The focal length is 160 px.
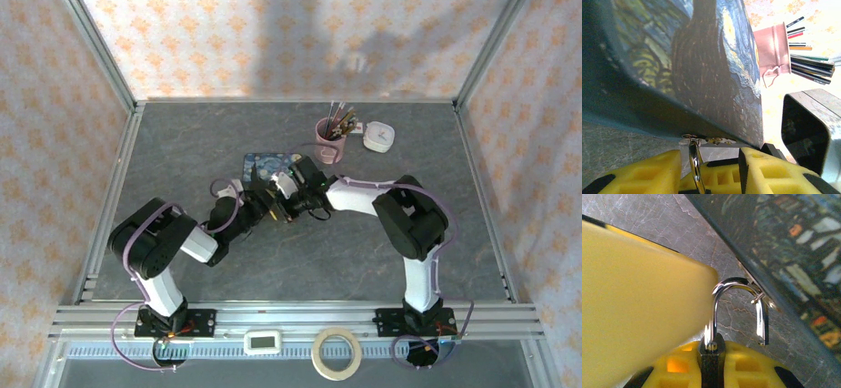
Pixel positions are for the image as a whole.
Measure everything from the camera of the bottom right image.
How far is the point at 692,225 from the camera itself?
14.4 cm

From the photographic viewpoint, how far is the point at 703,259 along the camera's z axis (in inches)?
5.25

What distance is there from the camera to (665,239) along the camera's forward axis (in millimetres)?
155

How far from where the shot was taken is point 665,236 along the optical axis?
6.14 inches

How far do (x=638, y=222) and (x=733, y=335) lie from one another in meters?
0.161

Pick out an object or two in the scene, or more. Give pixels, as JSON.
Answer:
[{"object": "shackle", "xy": [712, 319]}]

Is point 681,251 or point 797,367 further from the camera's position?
point 681,251

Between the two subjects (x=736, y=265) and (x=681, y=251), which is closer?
(x=736, y=265)

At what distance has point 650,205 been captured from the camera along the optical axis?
0.567ft

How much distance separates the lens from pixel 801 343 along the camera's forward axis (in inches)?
3.73

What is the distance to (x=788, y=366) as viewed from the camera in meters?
0.095

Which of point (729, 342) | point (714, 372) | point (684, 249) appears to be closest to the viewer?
point (714, 372)

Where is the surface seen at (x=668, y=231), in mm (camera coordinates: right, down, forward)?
(-45, -58, 156)

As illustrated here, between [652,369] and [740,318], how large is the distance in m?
0.067

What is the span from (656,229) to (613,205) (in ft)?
0.305

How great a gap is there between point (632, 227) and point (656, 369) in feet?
0.562

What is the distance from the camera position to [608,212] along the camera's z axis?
0.675 ft

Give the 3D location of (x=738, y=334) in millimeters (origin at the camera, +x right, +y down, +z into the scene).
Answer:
(18, 31, 111)
